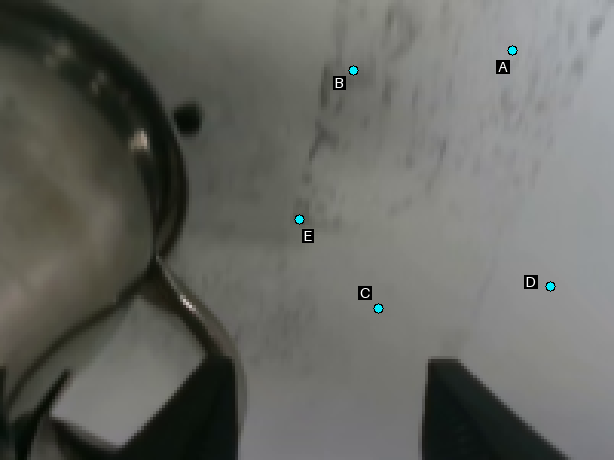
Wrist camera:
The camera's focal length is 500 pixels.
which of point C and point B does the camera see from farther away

Point C.

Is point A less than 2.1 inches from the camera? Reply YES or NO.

NO.

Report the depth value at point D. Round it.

About 5 inches.

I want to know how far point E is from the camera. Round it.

About 5 inches.

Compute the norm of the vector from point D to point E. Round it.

About 3 inches.

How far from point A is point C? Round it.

About 3 inches.

